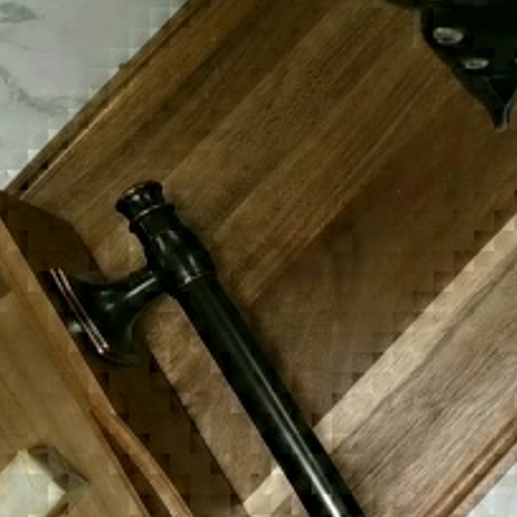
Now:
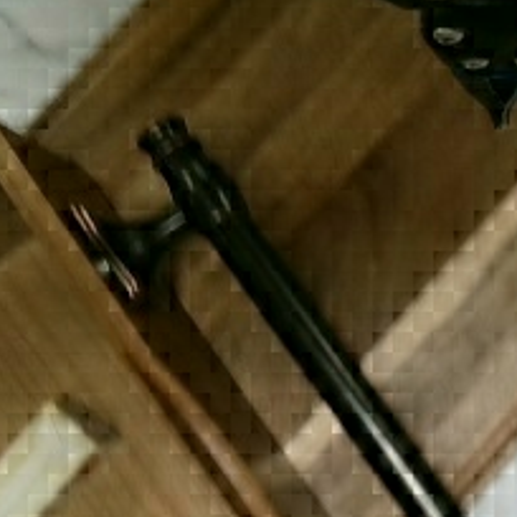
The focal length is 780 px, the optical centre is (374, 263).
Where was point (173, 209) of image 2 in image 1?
[146, 269]
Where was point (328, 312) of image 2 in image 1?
[292, 369]
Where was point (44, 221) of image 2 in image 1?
[23, 281]
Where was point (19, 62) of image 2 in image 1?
[11, 115]
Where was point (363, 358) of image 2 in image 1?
[323, 419]
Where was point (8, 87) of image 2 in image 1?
[0, 138]
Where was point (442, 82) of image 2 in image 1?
[409, 154]
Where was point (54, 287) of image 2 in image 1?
[33, 336]
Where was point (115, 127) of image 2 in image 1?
[96, 186]
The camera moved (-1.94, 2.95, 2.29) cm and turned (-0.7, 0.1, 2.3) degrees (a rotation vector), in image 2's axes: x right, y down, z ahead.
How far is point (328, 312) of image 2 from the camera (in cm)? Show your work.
Match in image 1: (292, 369)
Lens distortion: small
Without the rotation = (292, 369) rotated by (0.7, -0.1, -2.3) degrees = (295, 363)
Disparity in y = 363 − 312 = 51 px
Pixels from centre = 363 − 263 = 100 px
Depth = (focal length × move down − pixels from centre × move ahead) ÷ disparity = (780 × 2.95 − 100 × 2.29) ÷ 51 = (2301 − 229) ÷ 51 = 2072 ÷ 51 = 40.6 cm
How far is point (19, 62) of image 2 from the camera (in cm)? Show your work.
Match in image 1: (11, 115)
Lens distortion: small
Without the rotation = (11, 115) rotated by (0.7, -0.1, -2.3) degrees = (3, 120)
Disparity in y = 120 − 62 = 58 px
Pixels from centre = 120 − 263 = -143 px
Depth = (focal length × move down − pixels from centre × move ahead) ÷ disparity = (780 × 2.95 − (-143) × 2.29) ÷ 58 = (2301 − (-327.47)) ÷ 58 = 2628.47 ÷ 58 = 45.3 cm
